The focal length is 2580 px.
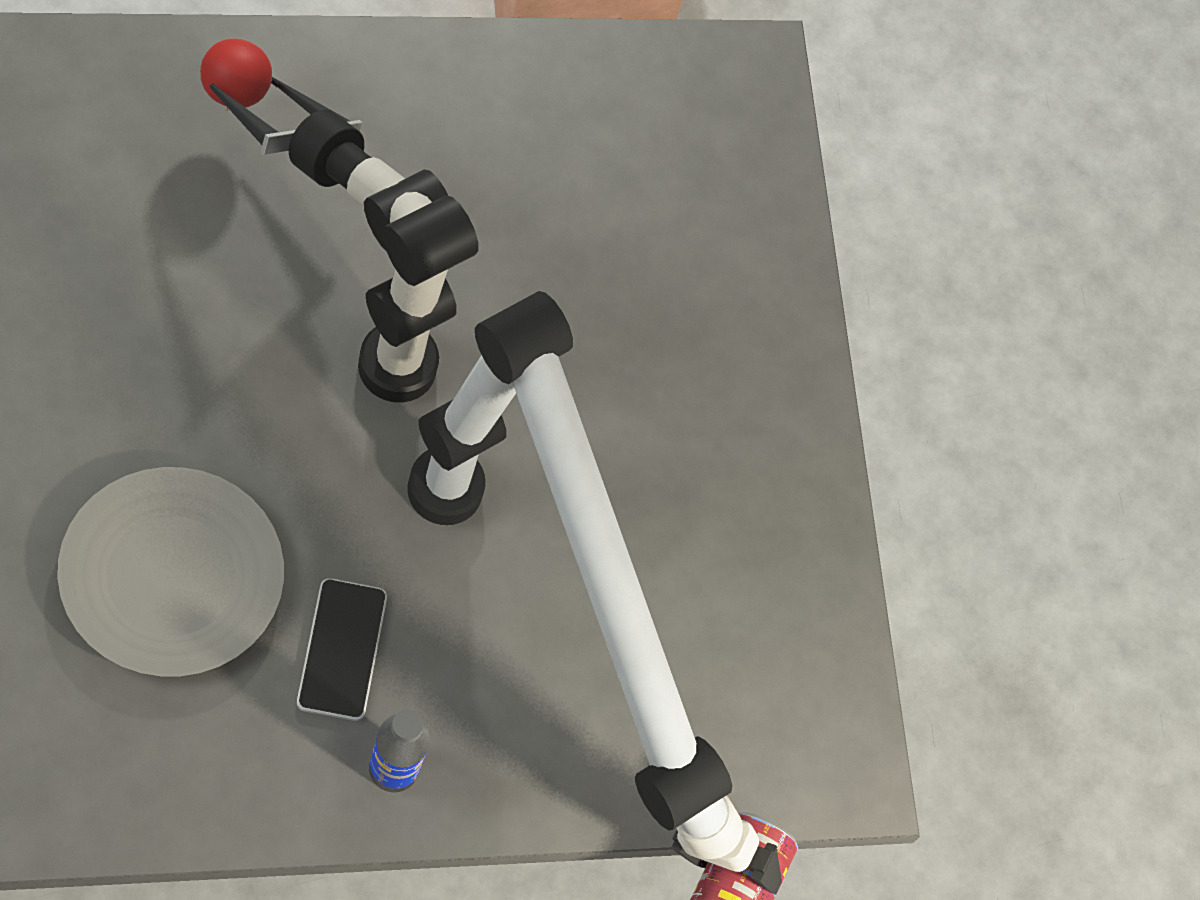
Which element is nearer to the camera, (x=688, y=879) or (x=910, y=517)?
(x=688, y=879)

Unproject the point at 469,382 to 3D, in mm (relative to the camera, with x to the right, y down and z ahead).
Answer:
(-124, -64, 2448)

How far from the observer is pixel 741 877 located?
2504mm

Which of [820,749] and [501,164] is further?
[501,164]

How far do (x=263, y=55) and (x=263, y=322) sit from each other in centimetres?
28.8

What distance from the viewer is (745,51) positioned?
9.951 ft

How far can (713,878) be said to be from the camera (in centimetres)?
251.2

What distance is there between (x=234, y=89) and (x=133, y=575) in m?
0.534

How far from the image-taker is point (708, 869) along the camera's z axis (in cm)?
252.7

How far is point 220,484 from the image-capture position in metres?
2.689

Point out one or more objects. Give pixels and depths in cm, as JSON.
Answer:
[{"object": "bottle", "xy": [399, 751], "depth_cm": 250.2}, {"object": "plate", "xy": [170, 571], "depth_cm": 265.8}]

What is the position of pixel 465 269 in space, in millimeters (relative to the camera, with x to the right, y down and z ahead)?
(-149, -200, 2858)

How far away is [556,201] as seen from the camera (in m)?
2.911

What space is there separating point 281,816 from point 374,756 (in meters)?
0.116

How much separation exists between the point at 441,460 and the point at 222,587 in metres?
0.273

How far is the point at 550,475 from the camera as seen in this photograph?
2.326 m

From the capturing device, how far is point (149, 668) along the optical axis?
2598 mm

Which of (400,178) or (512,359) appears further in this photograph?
(400,178)
